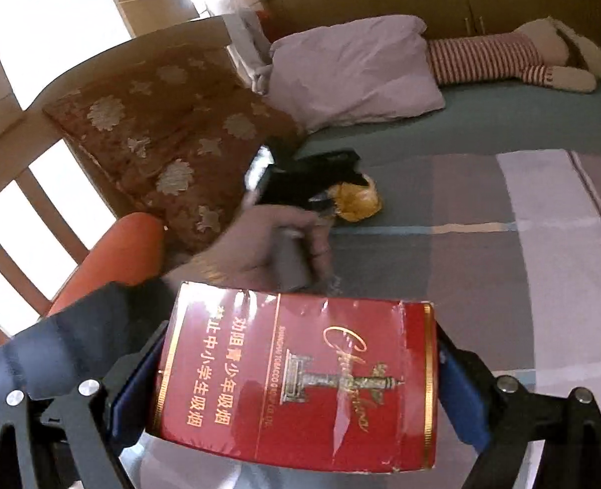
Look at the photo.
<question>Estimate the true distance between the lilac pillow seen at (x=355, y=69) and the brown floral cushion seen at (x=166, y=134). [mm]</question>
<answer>My estimate is 523 millimetres.</answer>
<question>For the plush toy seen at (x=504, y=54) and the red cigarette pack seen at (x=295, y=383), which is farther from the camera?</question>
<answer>The plush toy sits farther back.</answer>
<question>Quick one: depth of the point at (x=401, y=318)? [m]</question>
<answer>Depth: 0.093 metres.</answer>
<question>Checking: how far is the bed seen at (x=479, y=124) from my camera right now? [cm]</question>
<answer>I'd estimate 54.8 centimetres.</answer>
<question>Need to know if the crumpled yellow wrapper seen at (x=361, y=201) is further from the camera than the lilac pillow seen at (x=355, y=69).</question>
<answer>No.</answer>
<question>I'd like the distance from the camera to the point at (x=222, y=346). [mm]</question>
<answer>Somewhere near 91 millimetres.</answer>
